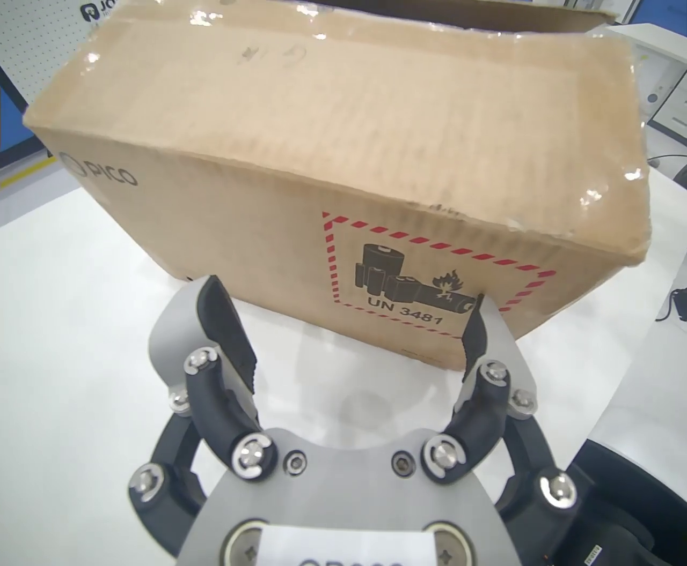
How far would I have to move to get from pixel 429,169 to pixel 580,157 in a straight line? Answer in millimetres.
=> They're about 62 mm apart.
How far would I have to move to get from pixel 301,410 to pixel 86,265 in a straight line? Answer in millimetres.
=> They're about 299 mm apart.
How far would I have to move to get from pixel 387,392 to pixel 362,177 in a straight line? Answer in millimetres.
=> They're about 175 mm apart.
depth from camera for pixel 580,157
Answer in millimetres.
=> Approximately 95 mm.
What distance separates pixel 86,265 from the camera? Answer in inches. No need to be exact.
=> Estimated at 11 in.
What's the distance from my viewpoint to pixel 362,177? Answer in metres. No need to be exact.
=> Somewhere near 0.10 m.
